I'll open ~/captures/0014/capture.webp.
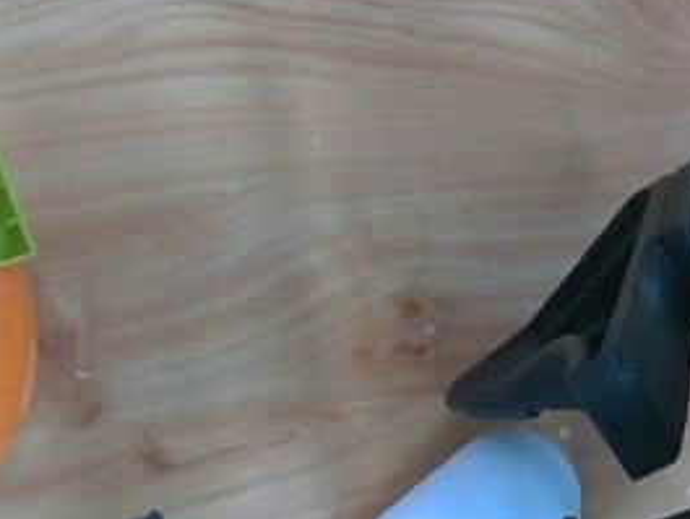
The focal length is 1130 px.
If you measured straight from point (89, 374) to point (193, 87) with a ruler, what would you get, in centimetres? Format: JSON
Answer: {"estimate_cm": 8}
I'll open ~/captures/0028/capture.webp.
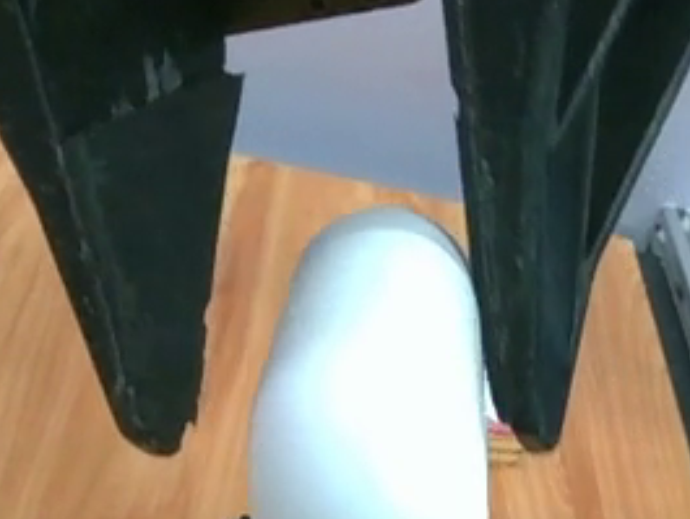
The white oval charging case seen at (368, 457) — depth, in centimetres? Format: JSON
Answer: {"estimate_cm": 11}
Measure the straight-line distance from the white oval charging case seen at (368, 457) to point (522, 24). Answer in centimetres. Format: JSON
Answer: {"estimate_cm": 5}
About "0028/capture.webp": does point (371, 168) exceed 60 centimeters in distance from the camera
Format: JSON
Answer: {"estimate": true}
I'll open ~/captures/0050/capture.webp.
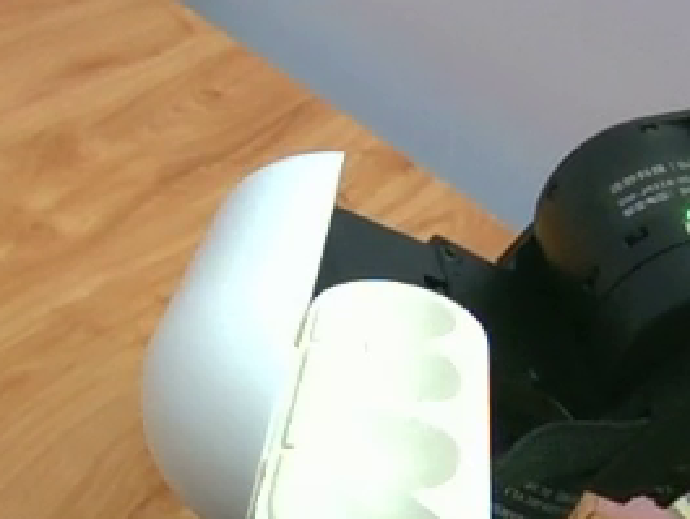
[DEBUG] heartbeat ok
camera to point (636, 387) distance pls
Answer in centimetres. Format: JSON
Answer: {"estimate_cm": 26}
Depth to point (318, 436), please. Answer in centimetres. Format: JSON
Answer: {"estimate_cm": 12}
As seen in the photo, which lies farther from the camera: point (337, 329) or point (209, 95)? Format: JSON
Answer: {"estimate": "point (209, 95)"}
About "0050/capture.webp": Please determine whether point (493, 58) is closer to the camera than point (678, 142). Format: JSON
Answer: {"estimate": false}
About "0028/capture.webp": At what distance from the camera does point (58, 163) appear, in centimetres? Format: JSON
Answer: {"estimate_cm": 15}
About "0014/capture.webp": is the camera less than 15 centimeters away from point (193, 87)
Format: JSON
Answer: {"estimate": false}
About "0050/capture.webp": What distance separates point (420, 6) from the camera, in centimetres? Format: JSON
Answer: {"estimate_cm": 89}
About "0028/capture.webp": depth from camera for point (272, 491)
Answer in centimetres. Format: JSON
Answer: {"estimate_cm": 11}
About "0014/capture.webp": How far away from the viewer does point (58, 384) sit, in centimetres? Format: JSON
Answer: {"estimate_cm": 27}
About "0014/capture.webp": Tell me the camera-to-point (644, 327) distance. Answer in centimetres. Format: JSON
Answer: {"estimate_cm": 20}
